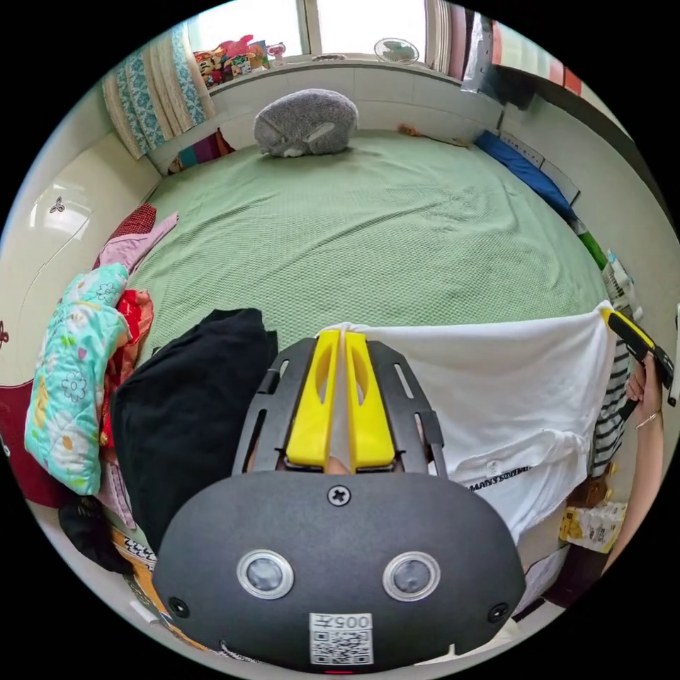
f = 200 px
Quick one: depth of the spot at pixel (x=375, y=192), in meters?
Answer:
0.456 meters
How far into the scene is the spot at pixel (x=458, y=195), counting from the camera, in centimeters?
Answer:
44.8 centimeters
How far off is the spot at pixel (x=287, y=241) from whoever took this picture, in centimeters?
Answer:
37.4 centimeters
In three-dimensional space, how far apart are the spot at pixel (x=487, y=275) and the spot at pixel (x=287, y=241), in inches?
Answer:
16.8 inches
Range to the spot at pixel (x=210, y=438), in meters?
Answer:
0.169 meters
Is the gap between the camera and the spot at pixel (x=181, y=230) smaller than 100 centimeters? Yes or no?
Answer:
Yes
